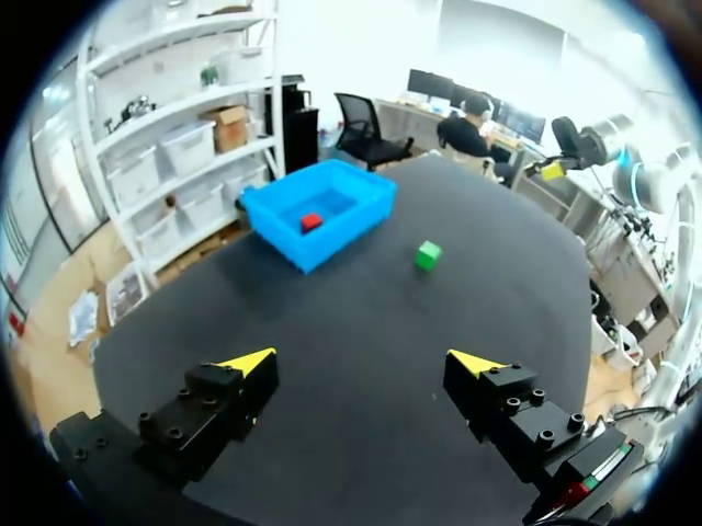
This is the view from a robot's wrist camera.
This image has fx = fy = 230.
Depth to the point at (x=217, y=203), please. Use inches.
Approximately 47.2 inches
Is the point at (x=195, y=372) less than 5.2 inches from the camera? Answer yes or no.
Yes
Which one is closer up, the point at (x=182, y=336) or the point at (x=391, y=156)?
The point at (x=182, y=336)
